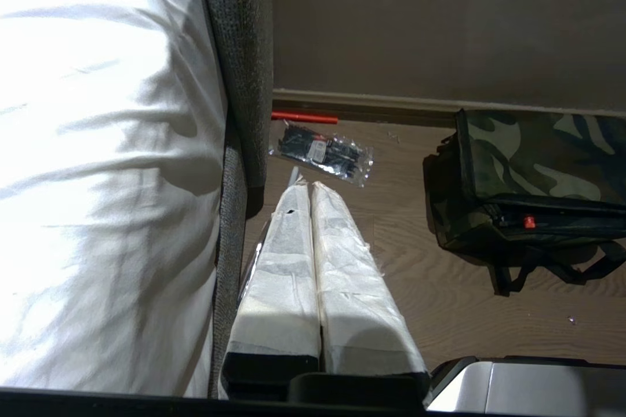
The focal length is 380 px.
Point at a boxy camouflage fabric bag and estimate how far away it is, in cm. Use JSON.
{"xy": [545, 150], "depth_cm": 64.7}
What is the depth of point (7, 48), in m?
0.200
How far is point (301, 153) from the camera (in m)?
0.844
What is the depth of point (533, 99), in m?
0.786
